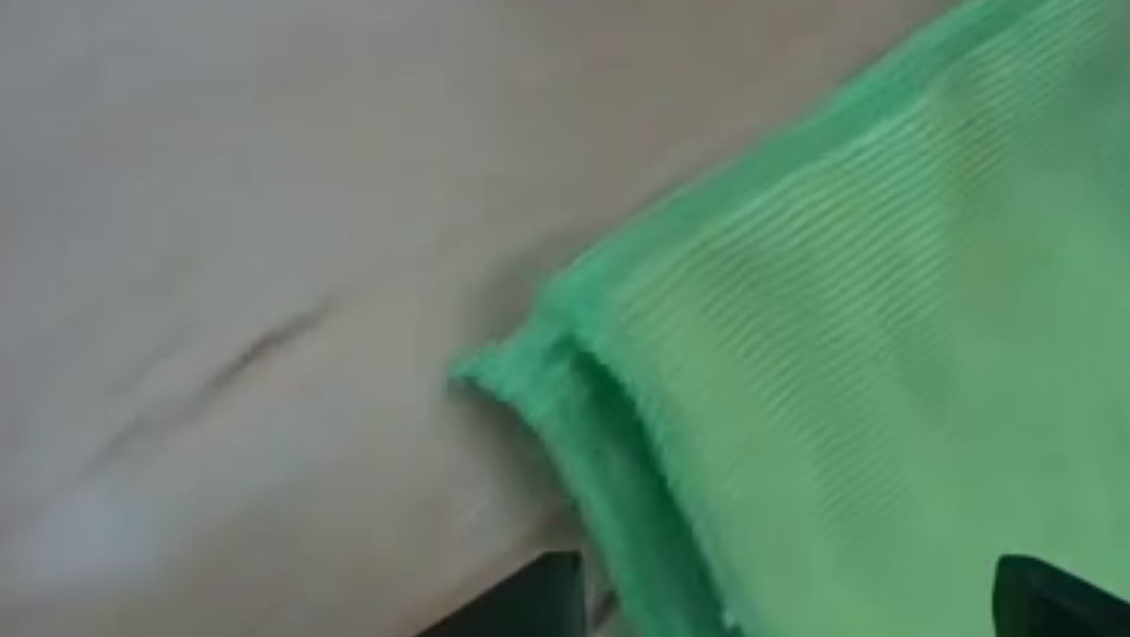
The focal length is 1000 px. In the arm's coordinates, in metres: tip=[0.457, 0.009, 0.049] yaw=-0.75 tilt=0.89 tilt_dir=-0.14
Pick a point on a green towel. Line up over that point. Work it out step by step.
Green towel: at (865, 381)
Where the gripper would land: (607, 586)
Gap right in the image ≈ 0.051 m
Gap up in the image ≈ 0.032 m
Image right, in the arm's axes = (cos(yaw), sin(yaw)) = (cos(-0.75), sin(-0.75)) = (0.732, -0.682)
Image up, in the arm's axes = (-sin(yaw), cos(yaw)) = (0.682, 0.732)
Move = gap right × image right + gap up × image up = 0.051 × (0.732, -0.682) + 0.032 × (0.682, 0.732) = (0.059, -0.011) m
Goal = tip + move = (0.457, 0.009) + (0.059, -0.011) = (0.516, -0.002) m
Length of the move = √(0.059² + (-0.011)²) = 0.060 m
Lined up already (within 0.02 m)? 0.060 ≥ 0.02, so no
